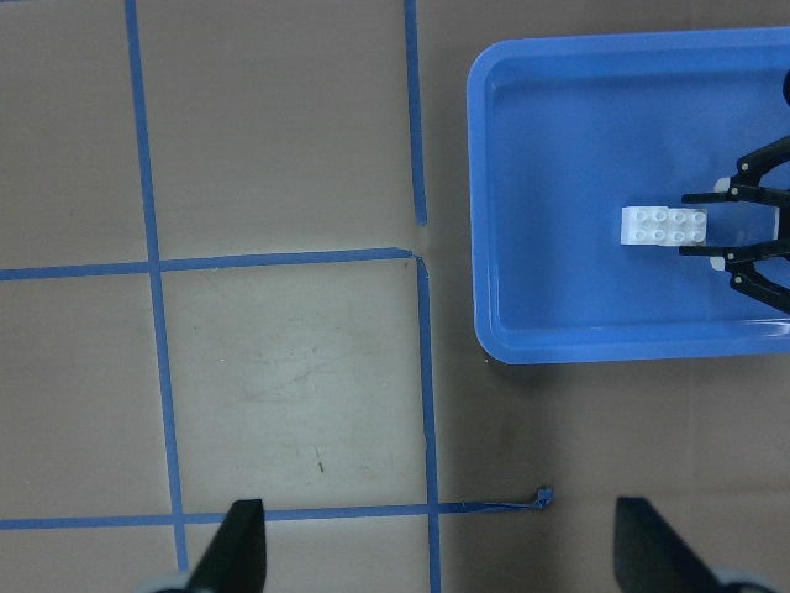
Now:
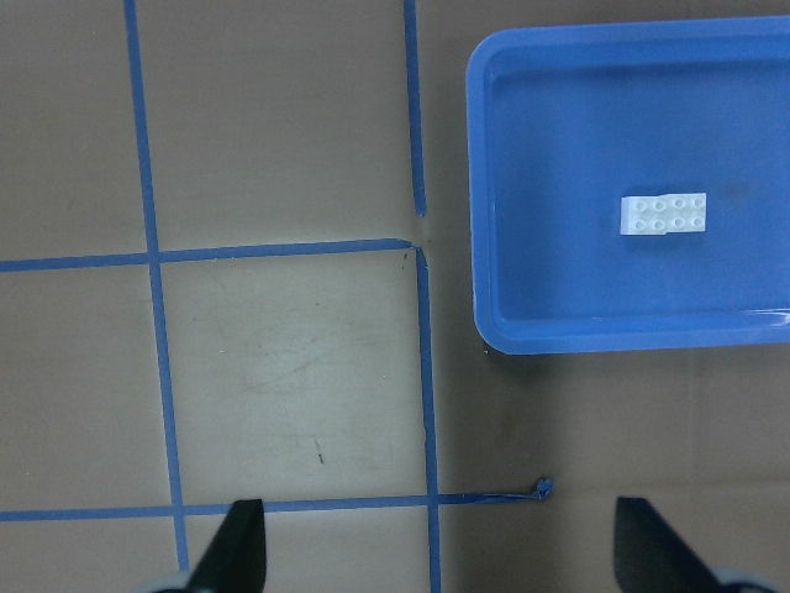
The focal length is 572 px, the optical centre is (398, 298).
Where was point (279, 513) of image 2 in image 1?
[279, 522]
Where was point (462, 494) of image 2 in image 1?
[462, 503]
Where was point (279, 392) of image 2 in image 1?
[280, 401]
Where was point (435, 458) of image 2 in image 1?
[435, 468]
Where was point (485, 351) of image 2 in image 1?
[486, 360]
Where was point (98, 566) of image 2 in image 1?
[97, 575]
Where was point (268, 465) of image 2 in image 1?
[268, 474]
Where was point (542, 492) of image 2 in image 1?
[542, 501]
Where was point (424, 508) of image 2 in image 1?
[424, 517]
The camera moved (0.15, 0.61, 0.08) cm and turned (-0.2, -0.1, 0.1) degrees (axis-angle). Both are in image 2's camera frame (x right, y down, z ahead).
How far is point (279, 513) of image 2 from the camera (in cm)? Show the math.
Match in image 1: (279, 522)
Lens distortion: small
Without the rotation = (279, 522) rotated by (0.2, 0.1, -0.1) degrees = (281, 520)
Shift in y = 520 - 513 = 7 px, too small to triangulate
Depth by eye ≈ 53.8 cm
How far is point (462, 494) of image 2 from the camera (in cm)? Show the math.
Match in image 1: (462, 503)
Lens distortion: small
Without the rotation = (462, 503) rotated by (0.2, 0.1, -0.1) degrees = (463, 501)
Shift in y = 501 - 494 = 7 px, too small to triangulate
Depth by eye ≈ 53.2 cm
